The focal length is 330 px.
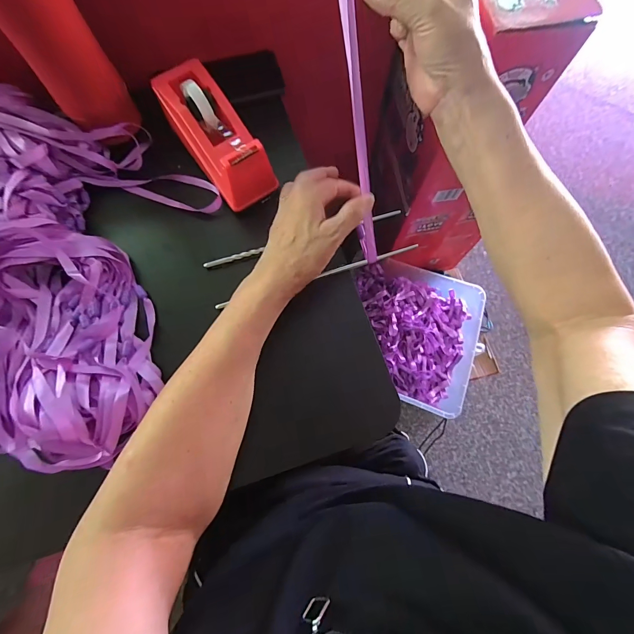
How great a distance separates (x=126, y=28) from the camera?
0.396 metres

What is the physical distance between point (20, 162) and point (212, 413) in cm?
34.0

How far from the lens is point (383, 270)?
0.782 meters

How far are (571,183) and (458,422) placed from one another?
45.64 inches

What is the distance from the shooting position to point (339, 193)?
33.4cm

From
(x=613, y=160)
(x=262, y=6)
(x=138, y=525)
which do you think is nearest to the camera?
(x=138, y=525)

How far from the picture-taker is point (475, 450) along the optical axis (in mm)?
1046

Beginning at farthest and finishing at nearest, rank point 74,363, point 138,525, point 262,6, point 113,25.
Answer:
point 262,6 → point 113,25 → point 74,363 → point 138,525

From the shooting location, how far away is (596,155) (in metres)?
1.412

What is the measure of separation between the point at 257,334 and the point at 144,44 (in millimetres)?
414

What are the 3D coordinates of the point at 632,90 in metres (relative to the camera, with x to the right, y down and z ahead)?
(1.465, -1.053, 1.524)

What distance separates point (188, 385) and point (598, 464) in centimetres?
28.1

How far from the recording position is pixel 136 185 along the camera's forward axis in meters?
0.390

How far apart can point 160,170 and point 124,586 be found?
0.407 m

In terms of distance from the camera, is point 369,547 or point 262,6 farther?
point 262,6

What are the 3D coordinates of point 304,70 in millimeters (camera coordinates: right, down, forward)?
(-20, -381, 507)

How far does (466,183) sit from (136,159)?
0.380m

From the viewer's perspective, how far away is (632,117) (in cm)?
148.4

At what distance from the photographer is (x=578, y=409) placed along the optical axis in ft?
0.738

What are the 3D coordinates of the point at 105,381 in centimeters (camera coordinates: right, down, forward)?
(-19.0, 5.8, 29.6)

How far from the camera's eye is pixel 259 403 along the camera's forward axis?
51.4 centimetres

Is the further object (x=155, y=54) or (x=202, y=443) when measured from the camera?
(x=155, y=54)

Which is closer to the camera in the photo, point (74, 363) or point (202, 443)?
point (202, 443)
